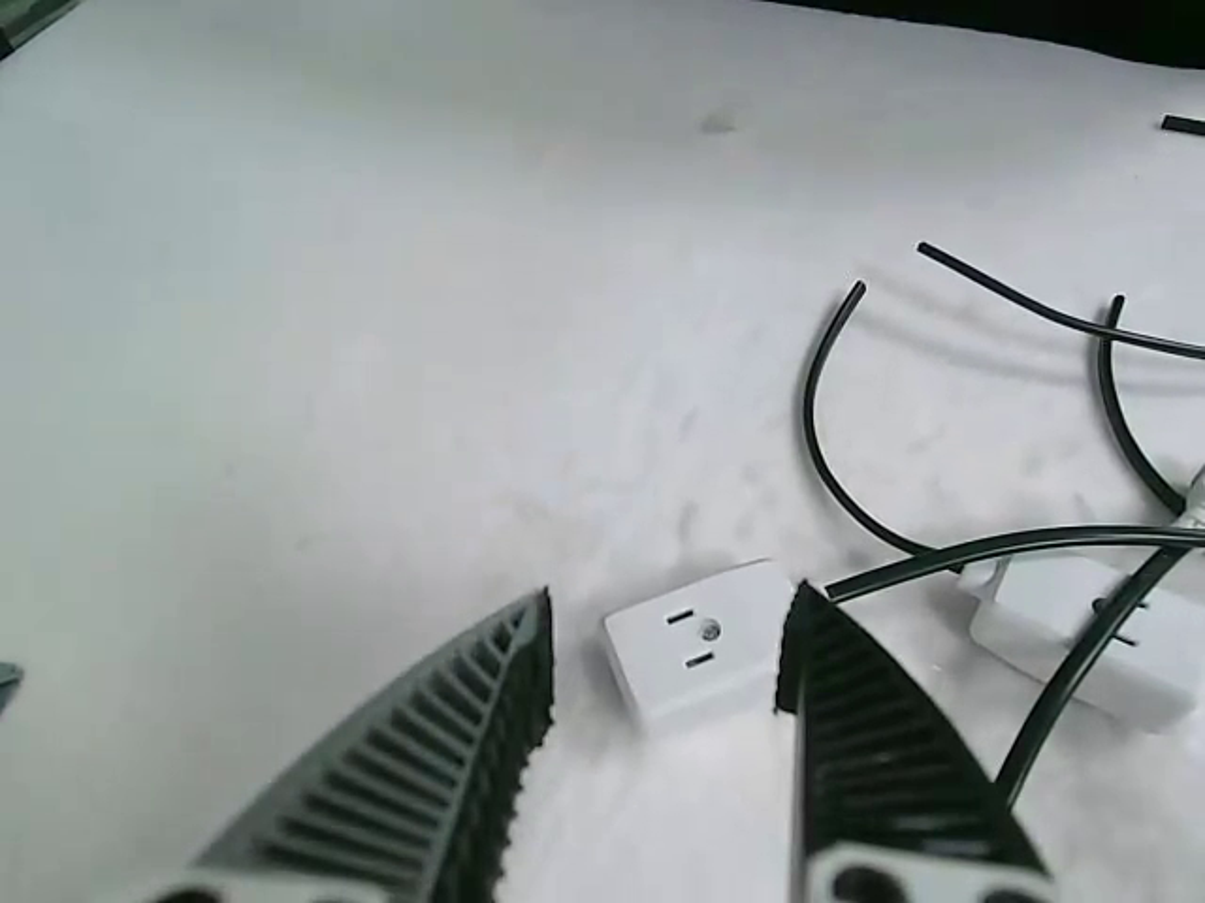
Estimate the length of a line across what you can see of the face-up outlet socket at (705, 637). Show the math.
Real size ≈ 2.6 cm
Edges: (686, 586), (730, 704)
Apparent size = √((730 − 686)² + (704 − 586)²) = 126 px
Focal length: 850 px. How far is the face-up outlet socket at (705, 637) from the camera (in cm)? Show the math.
Depth = focal length × real size ÷ apparent size = 850 × 2.6 ÷ 126 = 17.5 cm
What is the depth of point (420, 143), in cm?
29.6
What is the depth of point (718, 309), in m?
0.25
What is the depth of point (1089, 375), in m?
0.24
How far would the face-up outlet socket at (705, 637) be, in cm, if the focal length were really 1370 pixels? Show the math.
Depth = focal length × real size ÷ apparent size = 1370 × 2.6 ÷ 126 = 28.3 cm
